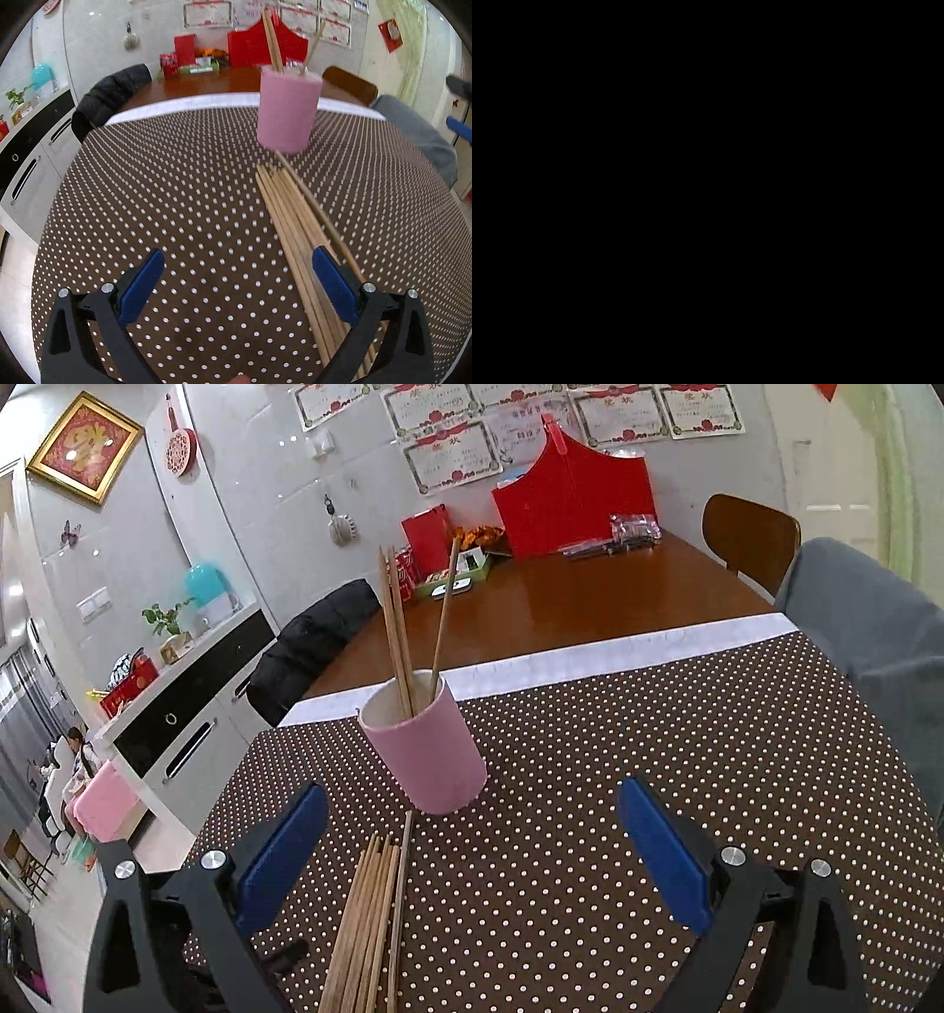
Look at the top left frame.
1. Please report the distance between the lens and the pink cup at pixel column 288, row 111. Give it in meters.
Approximately 0.201 meters
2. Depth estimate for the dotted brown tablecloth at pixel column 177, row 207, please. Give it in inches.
Approximately 7.1 inches
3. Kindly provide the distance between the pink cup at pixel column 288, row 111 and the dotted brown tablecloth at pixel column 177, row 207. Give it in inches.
Approximately 6.8 inches
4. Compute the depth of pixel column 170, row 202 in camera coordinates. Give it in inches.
Approximately 7.2 inches
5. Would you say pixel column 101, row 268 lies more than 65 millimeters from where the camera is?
Yes
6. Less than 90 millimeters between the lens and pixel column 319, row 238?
No
